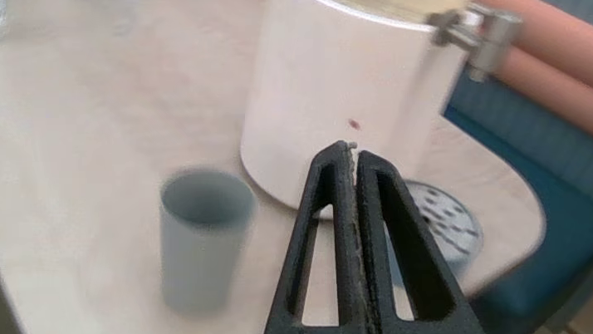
**Question:** How much further from the camera does point (267, 252) appear to be than the cup @ (205, 240) (inches)? No need to be exact.
**Answer:** Approximately 7 inches.

**Question:** How much further from the camera does point (49, 2) appear to be than the tap @ (480, 37) (inches)? No need to be exact.
**Answer:** Approximately 19 inches.

**Question:** How much further from the camera does point (559, 142) appear to be than point (394, 5) (inches)? No need to be exact.
**Answer:** Approximately 38 inches.

**Question:** How much further from the camera does point (482, 120) appear to be than point (15, 196) (inches)? No need to be exact.
**Answer:** Approximately 39 inches.

**Question:** the camera and point (592, 3) more than 20 inches apart? (yes/no)
**Answer:** Yes.

**Question:** How much distance lies between the tap @ (480, 37) and the cup @ (205, 240), point to point (inches)? No need to be exact.
**Answer:** Approximately 12 inches.

